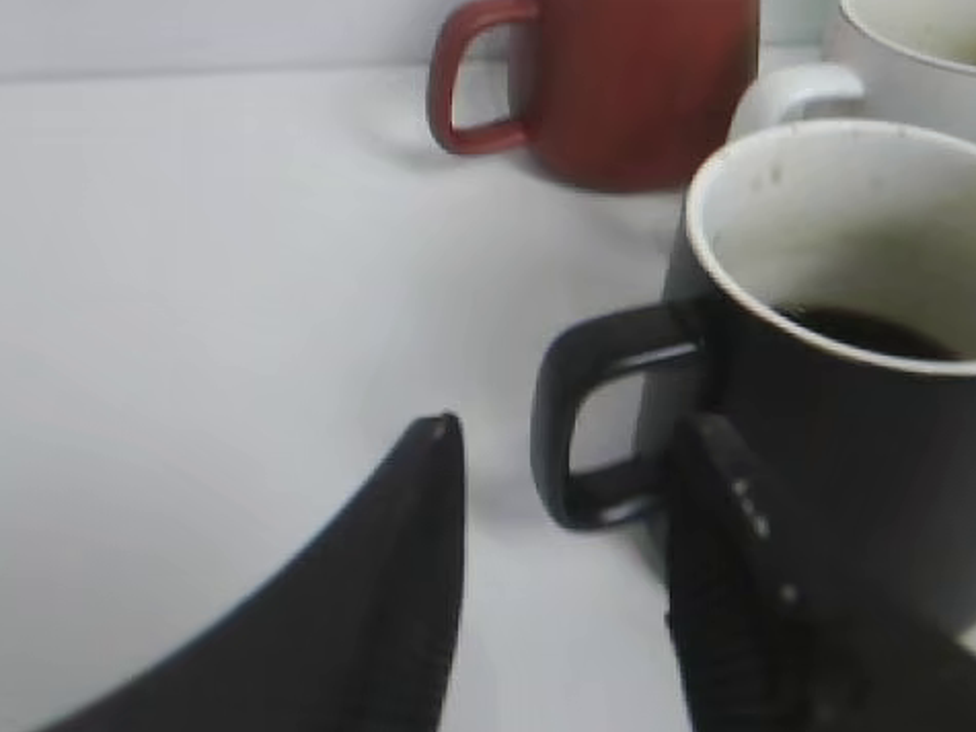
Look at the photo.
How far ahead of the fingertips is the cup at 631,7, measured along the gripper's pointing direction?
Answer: 218 mm
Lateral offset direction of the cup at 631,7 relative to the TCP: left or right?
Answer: Right
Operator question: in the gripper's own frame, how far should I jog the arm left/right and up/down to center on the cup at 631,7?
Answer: Right by 24 mm, then up by 24 mm
